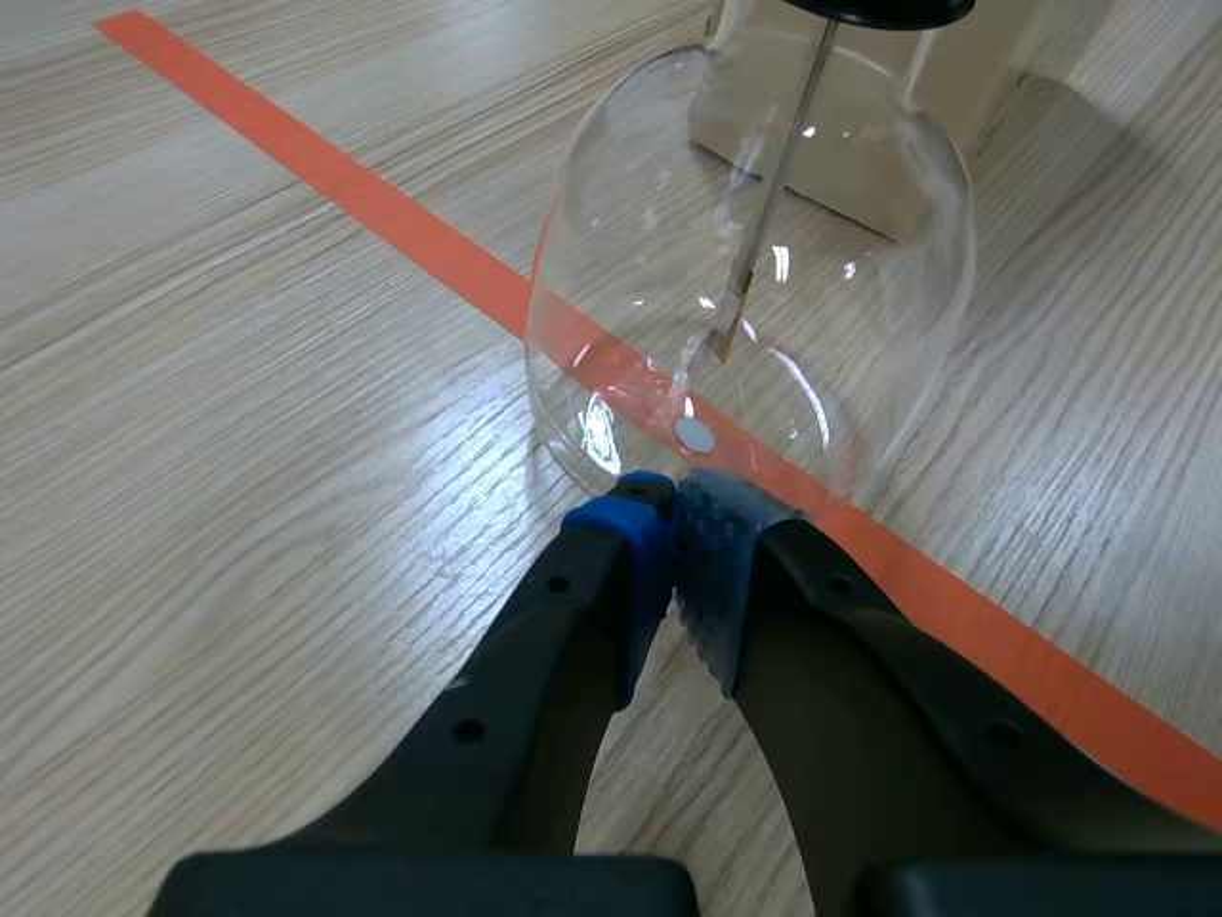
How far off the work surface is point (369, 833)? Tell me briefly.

It's 9.8cm up.

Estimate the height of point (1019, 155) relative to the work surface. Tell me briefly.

Its height is 0.0cm.

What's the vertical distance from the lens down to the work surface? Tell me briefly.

It's 16.2cm up.

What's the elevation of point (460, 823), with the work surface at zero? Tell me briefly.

Its height is 9.9cm.

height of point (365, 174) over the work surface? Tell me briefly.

Its height is 0.0cm.

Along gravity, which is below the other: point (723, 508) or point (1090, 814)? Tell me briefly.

Point (723, 508) is lower.

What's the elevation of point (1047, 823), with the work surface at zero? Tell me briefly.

Its height is 10.4cm.

